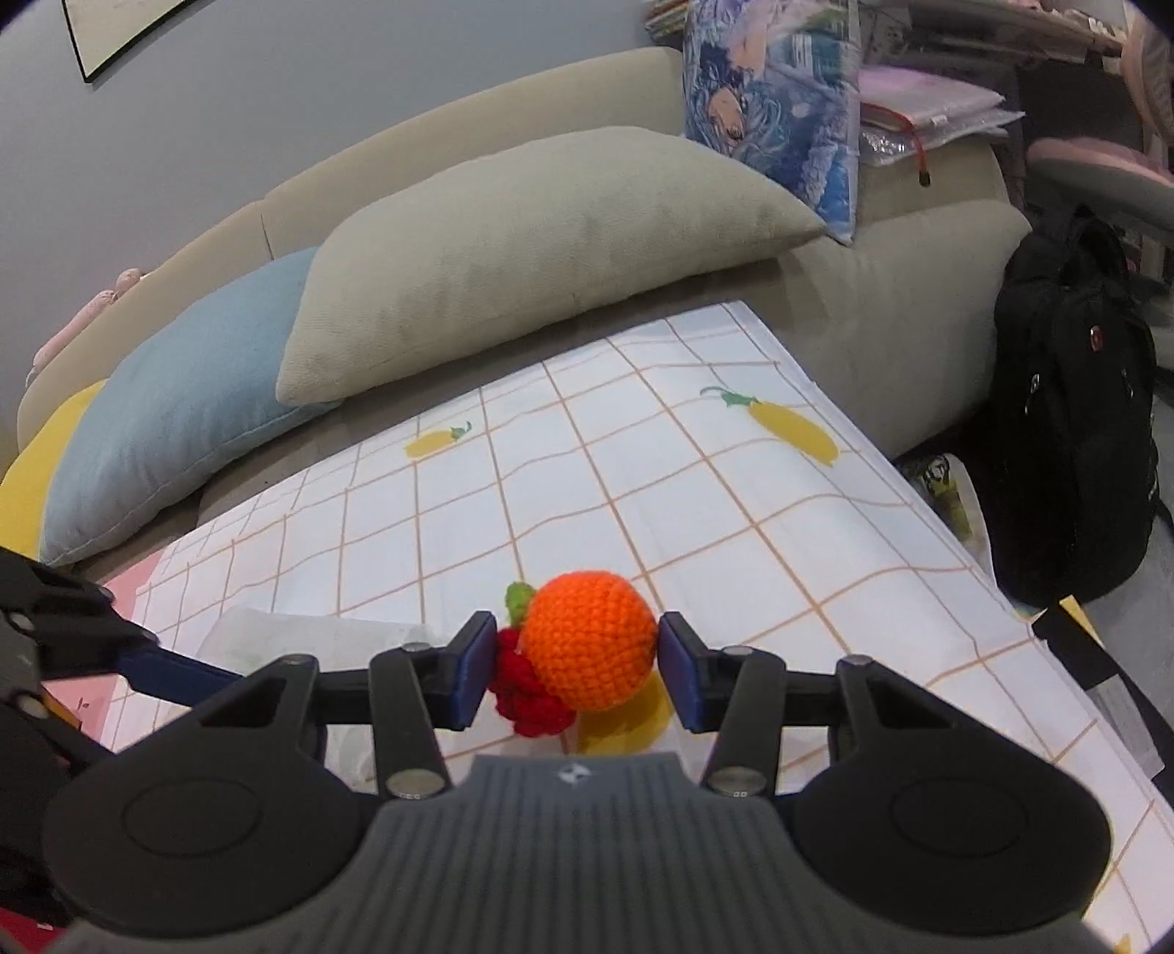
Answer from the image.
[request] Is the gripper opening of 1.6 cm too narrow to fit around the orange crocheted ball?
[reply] Yes.
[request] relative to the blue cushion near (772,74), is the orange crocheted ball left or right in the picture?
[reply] Left.
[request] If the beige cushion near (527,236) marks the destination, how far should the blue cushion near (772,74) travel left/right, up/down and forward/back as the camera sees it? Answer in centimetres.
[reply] Left by 22.9 cm, then down by 23.7 cm, then back by 4.6 cm.
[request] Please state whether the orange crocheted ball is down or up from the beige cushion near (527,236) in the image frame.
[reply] Down.
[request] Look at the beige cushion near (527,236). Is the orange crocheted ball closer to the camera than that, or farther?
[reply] Closer.
